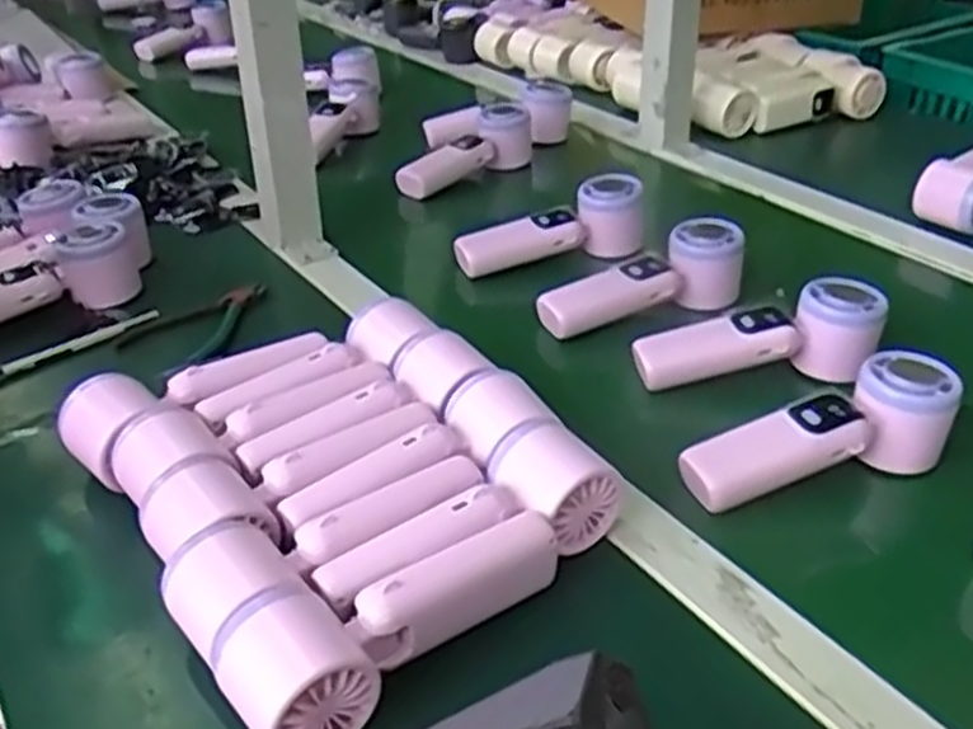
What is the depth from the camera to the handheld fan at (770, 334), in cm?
66.1
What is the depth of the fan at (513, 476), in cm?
49.1
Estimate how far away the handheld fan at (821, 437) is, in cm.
55.8
